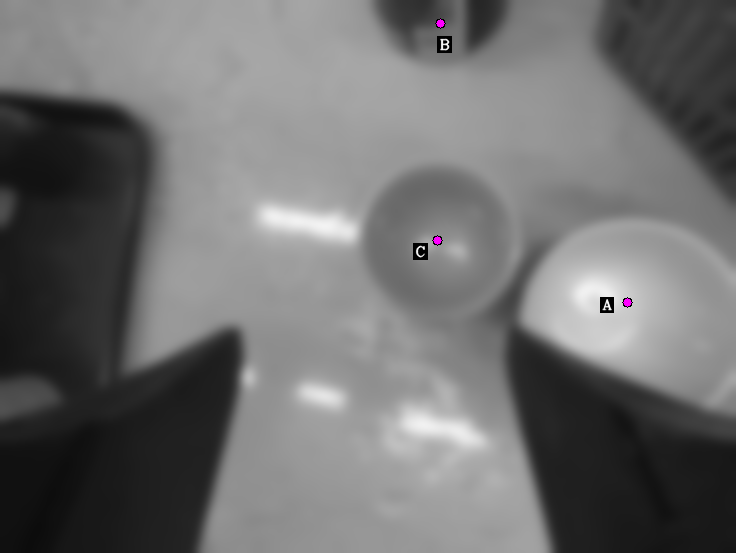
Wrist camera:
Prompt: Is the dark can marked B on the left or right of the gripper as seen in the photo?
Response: Hmm, right.

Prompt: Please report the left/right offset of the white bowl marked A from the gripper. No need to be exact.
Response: My estimate is 0.17 meters right.

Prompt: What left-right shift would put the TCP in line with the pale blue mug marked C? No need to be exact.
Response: My estimate is 0.04 meters right.

